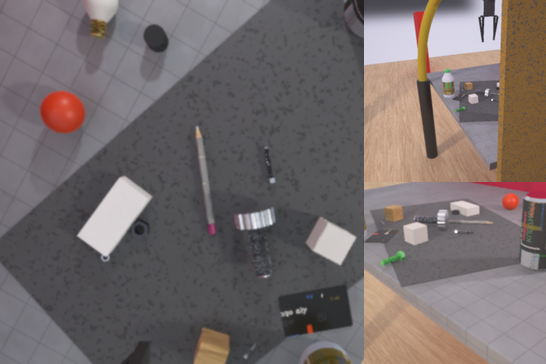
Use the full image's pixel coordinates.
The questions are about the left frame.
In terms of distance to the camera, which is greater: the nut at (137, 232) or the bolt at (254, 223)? the nut
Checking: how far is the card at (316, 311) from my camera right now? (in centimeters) 43.5 cm
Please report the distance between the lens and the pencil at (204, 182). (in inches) 17.0 in
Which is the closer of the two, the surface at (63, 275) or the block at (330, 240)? the block at (330, 240)
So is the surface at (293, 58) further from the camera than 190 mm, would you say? yes
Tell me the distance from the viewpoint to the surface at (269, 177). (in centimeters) 42.4 cm
